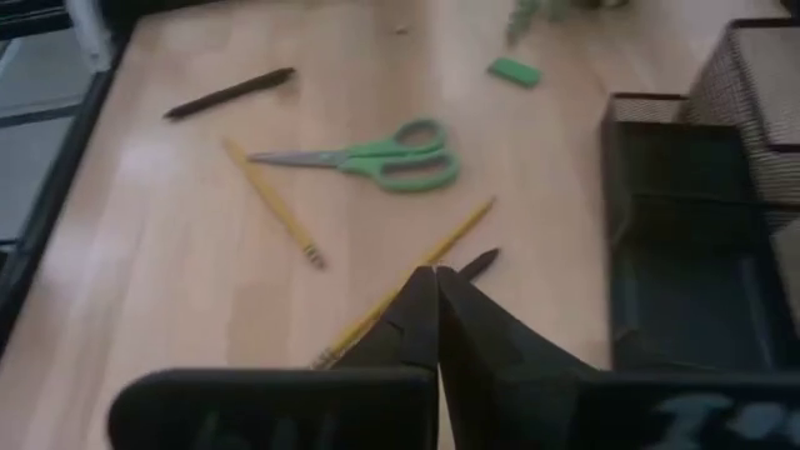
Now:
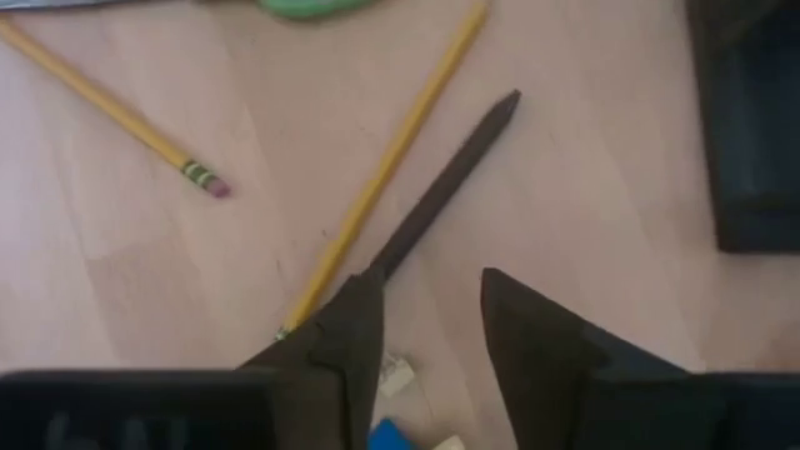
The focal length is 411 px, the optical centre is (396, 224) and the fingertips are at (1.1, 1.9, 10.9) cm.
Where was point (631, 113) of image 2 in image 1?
[565, 275]
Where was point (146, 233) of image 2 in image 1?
[272, 277]
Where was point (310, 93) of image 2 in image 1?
[385, 227]
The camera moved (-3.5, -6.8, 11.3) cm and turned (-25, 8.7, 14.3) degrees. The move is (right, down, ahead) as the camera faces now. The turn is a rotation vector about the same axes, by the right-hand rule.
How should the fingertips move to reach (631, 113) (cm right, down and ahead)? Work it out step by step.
Same point in image 1: (565, 275)
Lens distortion: small
Corrected for the turn = (565, 275) rotated by (25, -8.7, -14.3) degrees = (488, 57)
Parallax in x = 488 - 631 = -143 px
Pixels from centre = 488 - 396 = 92 px
Depth = (focal length · move right - pixels from centre · move ahead) / parallax = (411 · (-3.5) - 92 · 11.3) / (-143) = (-1438.5 - 1039.6) / (-143) = -2478.1 / (-143) = 17.3 cm
Right of the camera = (x - centre x) · depth / focal length = (631 - 396) · 17.3 / 411 = 9.9 cm
Down from the camera = (y - centre y) · depth / focal length = (113 - 224) · 17.3 / 411 = -4.7 cm
Offset = (right, down, depth) - fingertips = (9.9, -4.7, 17.3) - (1.1, 1.9, 10.9) = (8.8, -6.6, 6.4) cm
Between the fingers? no
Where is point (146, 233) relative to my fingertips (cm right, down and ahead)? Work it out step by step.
Same point in image 1: (272, 277)
Lens distortion: small
Corrected for the turn = (272, 277) rotated by (25, -8.7, -14.3) degrees = (191, 134)
Parallax in y = 134 - 233 = -99 px
Pixels from centre = 134 - 224 = -90 px
Depth = (focal length · move down - pixels from centre · move ahead) / parallax = (411 · (-6.8) - (-90) · 11.3) / (-99) = (-2794.8 - (-1017)) / (-99) = -1777.8 / (-99) = 18.0 cm
Right of the camera = (x - centre x) · depth / focal length = (146 - 396) · 18.0 / 411 = -10.9 cm
Down from the camera = (y - centre y) · depth / focal length = (233 - 224) · 18.0 / 411 = 0.4 cm
Offset = (right, down, depth) - fingertips = (-10.9, 0.4, 18.0) - (1.1, 1.9, 10.9) = (-12.0, -1.5, 7.1) cm
Between the fingers? no
